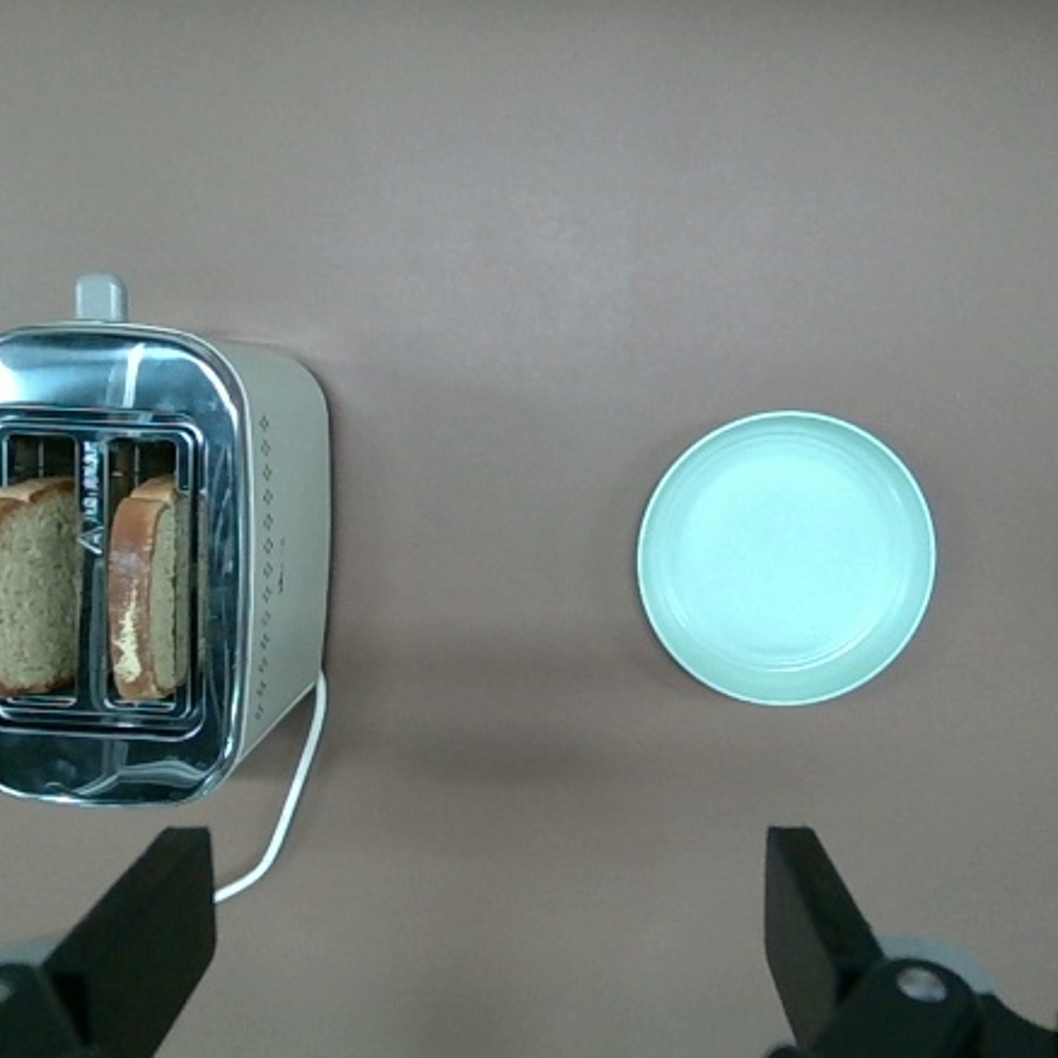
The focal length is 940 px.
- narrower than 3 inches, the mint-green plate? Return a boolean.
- False
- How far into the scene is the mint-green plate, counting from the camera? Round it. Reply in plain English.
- The camera is 25 inches from the mint-green plate.
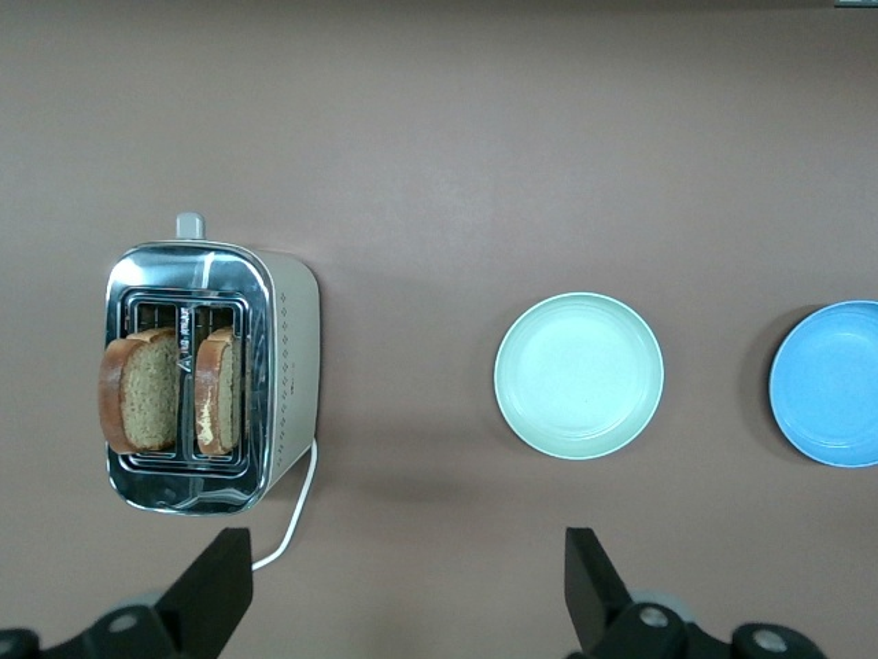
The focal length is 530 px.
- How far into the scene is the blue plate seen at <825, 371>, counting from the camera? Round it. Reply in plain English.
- The camera is 25 inches from the blue plate seen at <825, 371>.
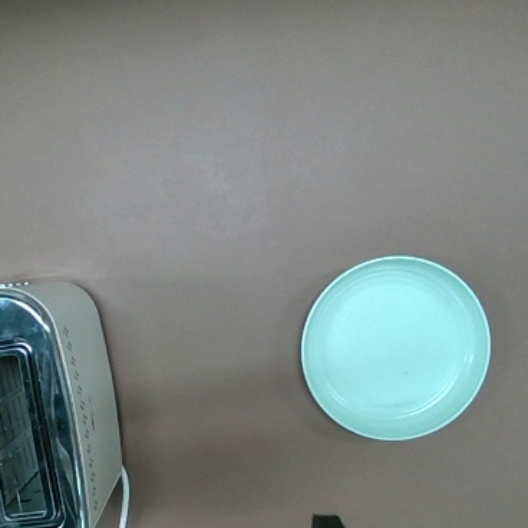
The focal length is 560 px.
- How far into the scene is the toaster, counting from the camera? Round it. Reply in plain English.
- The camera is 18 inches from the toaster.
